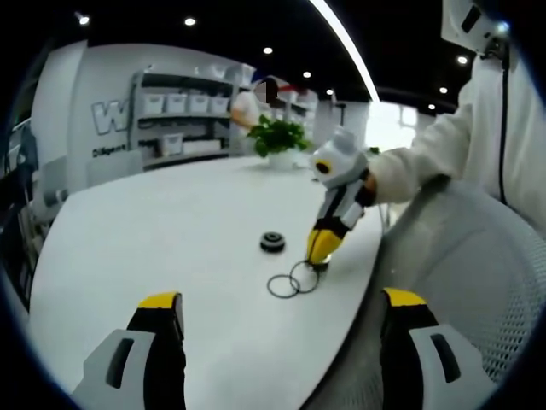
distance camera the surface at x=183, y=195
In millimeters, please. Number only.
537
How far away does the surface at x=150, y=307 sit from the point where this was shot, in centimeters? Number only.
7.0
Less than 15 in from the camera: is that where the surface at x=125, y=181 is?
no
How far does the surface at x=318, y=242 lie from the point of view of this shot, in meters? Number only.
0.234
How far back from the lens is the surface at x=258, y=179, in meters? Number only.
0.774
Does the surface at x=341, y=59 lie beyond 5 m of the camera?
no
